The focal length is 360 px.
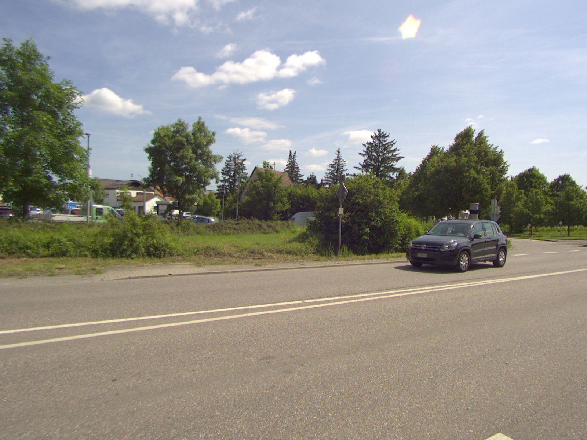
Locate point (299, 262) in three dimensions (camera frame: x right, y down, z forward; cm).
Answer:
(20, 132, 1171)

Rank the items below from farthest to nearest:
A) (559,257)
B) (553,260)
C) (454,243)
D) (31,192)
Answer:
(31,192) → (559,257) → (553,260) → (454,243)

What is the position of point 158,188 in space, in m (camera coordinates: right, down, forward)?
(-9.62, -2.17, 25.34)

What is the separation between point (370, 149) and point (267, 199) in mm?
32982

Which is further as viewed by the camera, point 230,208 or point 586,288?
point 230,208

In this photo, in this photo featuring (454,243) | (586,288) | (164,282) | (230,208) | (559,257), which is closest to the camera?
(164,282)

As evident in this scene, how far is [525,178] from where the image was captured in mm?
81569

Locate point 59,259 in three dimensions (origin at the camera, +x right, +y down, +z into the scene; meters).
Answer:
(-7.97, 1.29, 12.01)

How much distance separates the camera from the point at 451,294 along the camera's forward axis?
7537 mm

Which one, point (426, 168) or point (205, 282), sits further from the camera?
point (426, 168)

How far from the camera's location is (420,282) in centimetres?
895

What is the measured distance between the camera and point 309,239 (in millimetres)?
20141

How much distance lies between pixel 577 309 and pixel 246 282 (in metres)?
6.33

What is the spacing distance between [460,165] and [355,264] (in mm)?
24078

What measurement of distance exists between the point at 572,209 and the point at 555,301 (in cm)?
6952

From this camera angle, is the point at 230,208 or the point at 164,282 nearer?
the point at 164,282

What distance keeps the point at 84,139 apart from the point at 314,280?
61.7ft

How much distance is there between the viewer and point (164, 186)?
26.9 m

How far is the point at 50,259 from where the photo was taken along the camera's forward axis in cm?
1181

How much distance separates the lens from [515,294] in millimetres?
7546

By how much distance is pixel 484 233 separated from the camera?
39.8 feet

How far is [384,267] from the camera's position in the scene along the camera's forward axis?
1134 cm

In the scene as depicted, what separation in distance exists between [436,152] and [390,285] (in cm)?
3015
